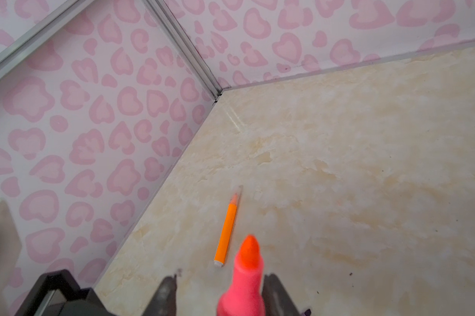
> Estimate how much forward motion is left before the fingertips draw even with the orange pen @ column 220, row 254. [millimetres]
221
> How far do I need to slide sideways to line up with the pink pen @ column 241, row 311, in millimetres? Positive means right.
8
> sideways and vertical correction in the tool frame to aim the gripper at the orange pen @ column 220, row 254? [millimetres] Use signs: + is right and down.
(9, 236)
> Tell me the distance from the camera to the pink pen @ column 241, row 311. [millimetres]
72
